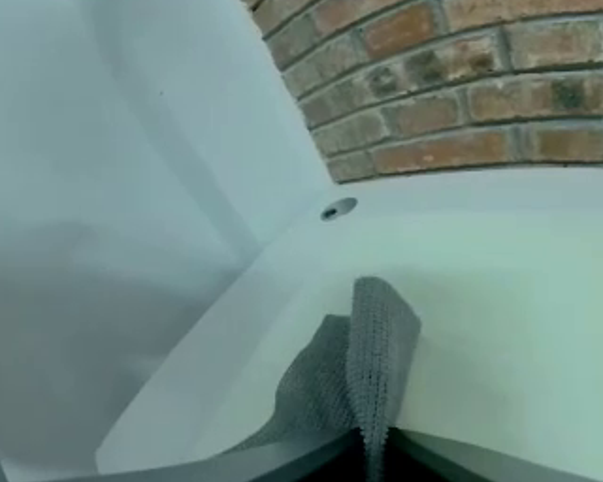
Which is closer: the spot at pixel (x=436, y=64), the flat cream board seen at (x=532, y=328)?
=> The flat cream board seen at (x=532, y=328)
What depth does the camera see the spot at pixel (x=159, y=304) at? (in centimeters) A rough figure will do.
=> 43 cm
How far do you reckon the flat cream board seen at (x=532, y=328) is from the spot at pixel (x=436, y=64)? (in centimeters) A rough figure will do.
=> 34 cm
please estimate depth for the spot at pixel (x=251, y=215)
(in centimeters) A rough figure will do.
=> 51 cm
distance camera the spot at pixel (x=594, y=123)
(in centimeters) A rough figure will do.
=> 21 cm
